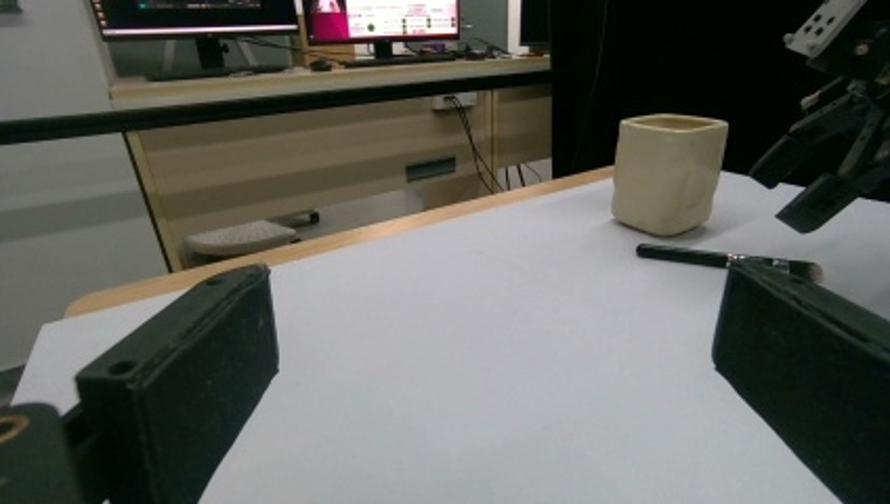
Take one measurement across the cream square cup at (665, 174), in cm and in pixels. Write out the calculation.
Real span ≈ 9.4 cm
Edge pixels: (615, 168), (715, 181)
Span in the image = sqrt((715 - 615)^2 + (181 - 168)^2) = 101 px
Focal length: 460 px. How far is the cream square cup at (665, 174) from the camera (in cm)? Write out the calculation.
Distance from the camera = focal length * real span / span in the image = 460 * 9.4 / 101 = 42.8 cm
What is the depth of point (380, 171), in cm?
159.2
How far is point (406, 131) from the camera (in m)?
1.579
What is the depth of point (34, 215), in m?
1.125
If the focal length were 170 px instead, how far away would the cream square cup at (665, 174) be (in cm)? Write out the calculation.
Distance from the camera = focal length * real span / span in the image = 170 * 9.4 / 101 = 15.8 cm
